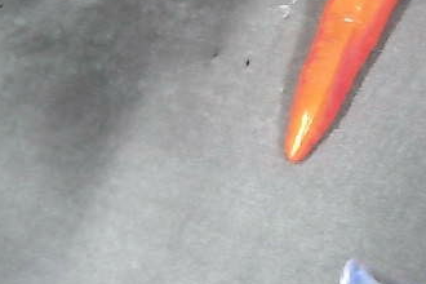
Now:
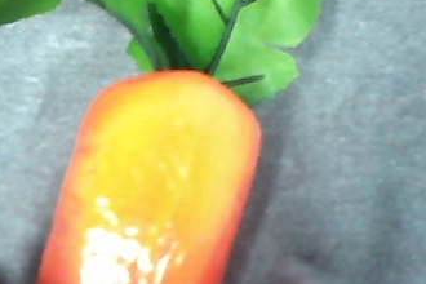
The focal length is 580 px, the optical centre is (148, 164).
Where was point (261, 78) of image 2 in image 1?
out of view
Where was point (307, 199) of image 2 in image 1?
[421, 9]
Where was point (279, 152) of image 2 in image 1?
out of view
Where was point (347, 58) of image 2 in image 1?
out of view
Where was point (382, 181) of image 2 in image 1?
out of view
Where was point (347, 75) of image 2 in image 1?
out of view
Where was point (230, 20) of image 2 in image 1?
out of view
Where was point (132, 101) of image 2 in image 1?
out of view
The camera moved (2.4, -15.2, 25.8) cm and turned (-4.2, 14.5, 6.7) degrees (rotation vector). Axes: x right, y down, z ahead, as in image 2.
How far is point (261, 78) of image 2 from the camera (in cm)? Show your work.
Same point in image 1: out of view, so can't triangulate
Depth by eye ≈ 13.2 cm
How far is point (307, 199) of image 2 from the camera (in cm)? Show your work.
Same point in image 1: (421, 9)
Lens distortion: small
With the camera's turn undone = (421, 9) rotated by (4.2, -14.5, -6.7) degrees = (241, -45)
Parallax in y = -45 - 199 = -244 px
Pixels from centre = -45 - 164 = -209 px
Depth = (focal length · move down - pixels from centre · move ahead) / parallax = (580 · (-15.2) - (-209) · 25.8) / (-244) = (-8816 - (-5392.2)) / (-244) = -3423.8 / (-244) = 14.0 cm
